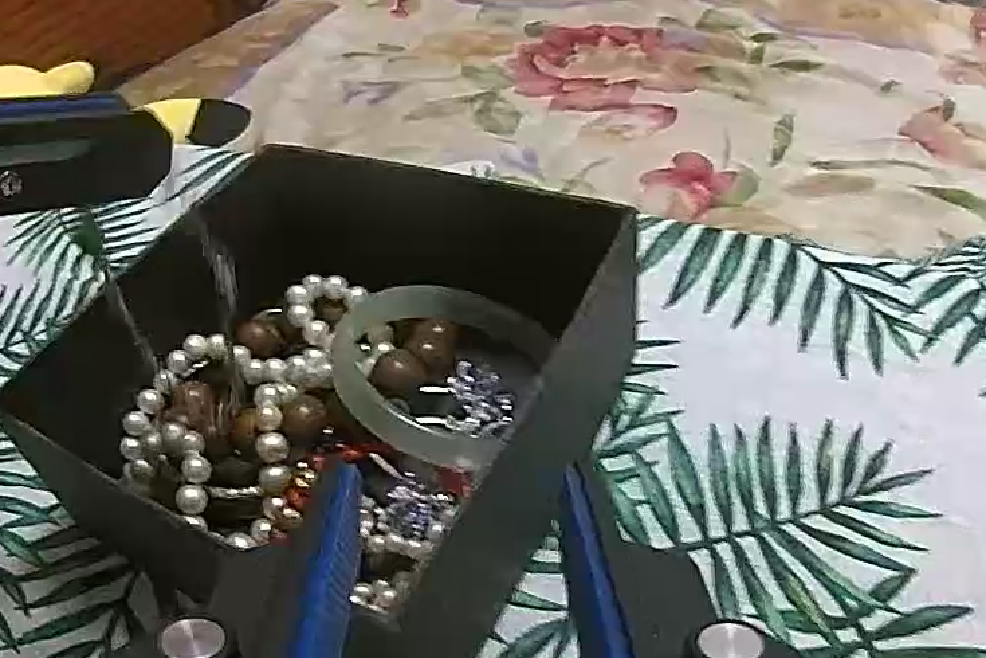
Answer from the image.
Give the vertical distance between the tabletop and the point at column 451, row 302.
About 20 mm.
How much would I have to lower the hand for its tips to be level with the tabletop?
About 74 mm.
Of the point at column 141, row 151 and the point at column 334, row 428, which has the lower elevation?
The point at column 334, row 428.
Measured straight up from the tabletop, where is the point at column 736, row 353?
About 0 mm.
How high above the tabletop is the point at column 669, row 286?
About 0 mm.
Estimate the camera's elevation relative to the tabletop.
About 184 mm.
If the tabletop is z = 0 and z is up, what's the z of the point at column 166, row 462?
About 20 mm.
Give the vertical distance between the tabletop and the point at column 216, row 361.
About 22 mm.
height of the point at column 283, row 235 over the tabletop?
About 28 mm.
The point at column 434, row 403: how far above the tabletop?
About 17 mm.
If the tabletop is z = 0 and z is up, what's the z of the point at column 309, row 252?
About 22 mm.
